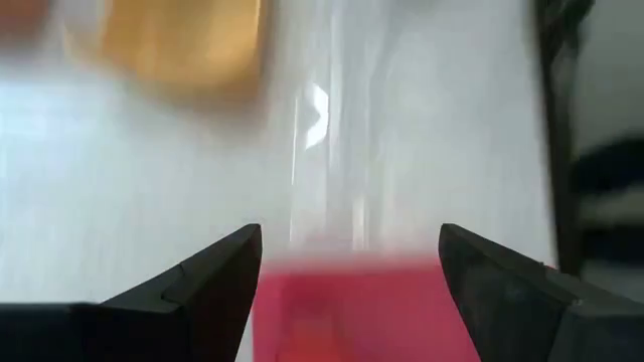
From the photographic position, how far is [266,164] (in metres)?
0.297

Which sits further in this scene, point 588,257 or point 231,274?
point 588,257

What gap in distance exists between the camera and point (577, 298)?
0.060 m

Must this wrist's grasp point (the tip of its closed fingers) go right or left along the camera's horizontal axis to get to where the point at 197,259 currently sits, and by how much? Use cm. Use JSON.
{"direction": "left", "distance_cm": 4.0}

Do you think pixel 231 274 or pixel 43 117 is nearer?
pixel 231 274

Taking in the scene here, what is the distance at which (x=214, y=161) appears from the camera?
29.6cm

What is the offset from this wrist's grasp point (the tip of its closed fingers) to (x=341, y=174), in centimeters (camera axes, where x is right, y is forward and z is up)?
(0.6, 18.7, 2.8)

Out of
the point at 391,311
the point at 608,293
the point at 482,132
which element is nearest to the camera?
the point at 608,293

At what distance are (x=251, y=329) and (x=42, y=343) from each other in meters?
0.267

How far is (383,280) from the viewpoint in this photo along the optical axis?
0.934ft

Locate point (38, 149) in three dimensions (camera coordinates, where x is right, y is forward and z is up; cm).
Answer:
(-26.0, 29.4, 3.2)

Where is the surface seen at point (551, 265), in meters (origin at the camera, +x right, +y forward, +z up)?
(0.205, 0.291, -0.074)

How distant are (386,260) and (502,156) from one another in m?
0.147

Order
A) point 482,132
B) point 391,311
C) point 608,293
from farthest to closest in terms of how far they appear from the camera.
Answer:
point 482,132, point 391,311, point 608,293

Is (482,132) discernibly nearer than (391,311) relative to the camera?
No

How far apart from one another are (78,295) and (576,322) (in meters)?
0.345

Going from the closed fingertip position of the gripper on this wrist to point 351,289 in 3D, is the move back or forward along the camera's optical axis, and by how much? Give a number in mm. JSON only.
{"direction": "forward", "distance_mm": 174}

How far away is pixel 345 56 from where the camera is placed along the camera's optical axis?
31.3 centimetres

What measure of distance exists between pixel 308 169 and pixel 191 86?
135 millimetres

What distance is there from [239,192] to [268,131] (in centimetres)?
6.2

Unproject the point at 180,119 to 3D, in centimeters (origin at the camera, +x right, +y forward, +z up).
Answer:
(-13.3, 30.0, 6.0)

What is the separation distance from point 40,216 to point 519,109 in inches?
17.73

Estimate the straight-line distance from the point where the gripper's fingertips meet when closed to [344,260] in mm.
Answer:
183

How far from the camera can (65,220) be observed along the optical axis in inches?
11.25

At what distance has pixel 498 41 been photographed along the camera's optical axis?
319mm

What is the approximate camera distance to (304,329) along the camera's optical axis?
27.8 centimetres

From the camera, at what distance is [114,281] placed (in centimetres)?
28.0
